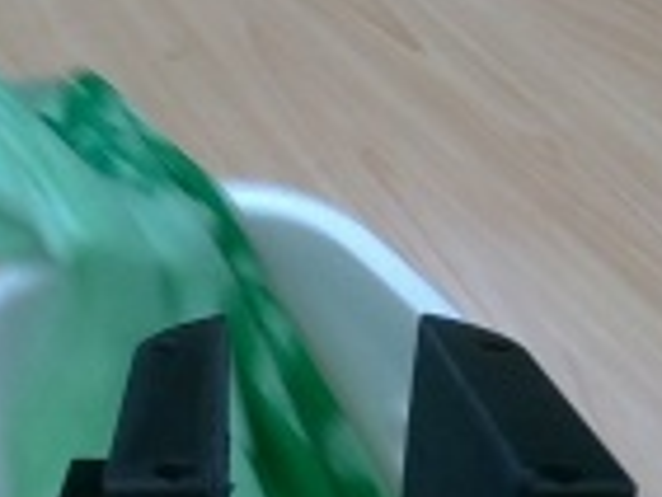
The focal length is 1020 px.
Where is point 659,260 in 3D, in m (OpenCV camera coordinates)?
(0.116, 0.005, 0.380)

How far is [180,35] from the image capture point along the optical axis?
0.463m

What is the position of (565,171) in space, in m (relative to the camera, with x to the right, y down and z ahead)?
(0.088, -0.029, 0.408)

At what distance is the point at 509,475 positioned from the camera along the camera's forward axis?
79 mm

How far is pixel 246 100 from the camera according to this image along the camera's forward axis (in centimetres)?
43.5

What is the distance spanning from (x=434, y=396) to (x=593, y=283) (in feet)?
0.935

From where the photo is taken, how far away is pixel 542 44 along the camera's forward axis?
1.489ft

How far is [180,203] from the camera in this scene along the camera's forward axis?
0.181 metres

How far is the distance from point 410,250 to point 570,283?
5.7 centimetres

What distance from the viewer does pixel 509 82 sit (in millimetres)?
440

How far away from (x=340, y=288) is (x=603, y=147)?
9.97 inches

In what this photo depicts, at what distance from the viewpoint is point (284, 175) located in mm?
408

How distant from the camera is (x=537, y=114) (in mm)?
427

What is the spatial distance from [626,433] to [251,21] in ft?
0.810

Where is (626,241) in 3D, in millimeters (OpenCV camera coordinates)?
(106, -2, 386)

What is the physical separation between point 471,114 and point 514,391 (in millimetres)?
344

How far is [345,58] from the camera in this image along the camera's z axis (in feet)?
1.479

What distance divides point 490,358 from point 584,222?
0.996 ft
